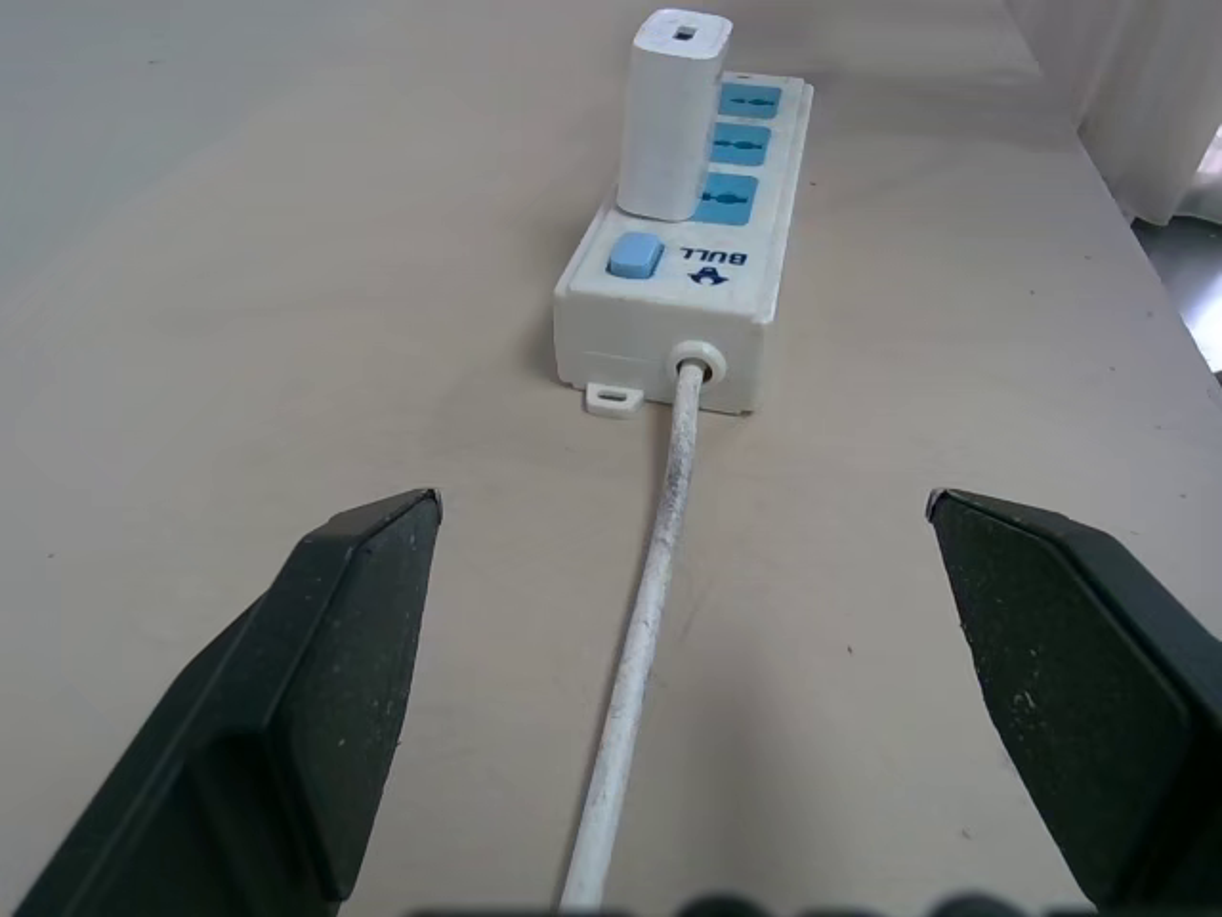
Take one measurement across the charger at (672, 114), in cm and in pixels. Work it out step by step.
Real span ≈ 2.3 cm
Edges: (625, 106), (713, 122)
Apparent span = √((713 − 625)² + (122 − 106)²) = 89 px
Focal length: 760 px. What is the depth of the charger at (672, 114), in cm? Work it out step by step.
Depth = focal length × real span ÷ apparent span = 760 × 2.3 ÷ 89 = 19.6 cm
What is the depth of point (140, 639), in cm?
15.3
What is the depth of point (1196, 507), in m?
0.181
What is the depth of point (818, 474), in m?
0.188
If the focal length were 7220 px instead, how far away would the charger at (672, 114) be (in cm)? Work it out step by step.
Depth = focal length × real span ÷ apparent span = 7220 × 2.3 ÷ 89 = 186.6 cm
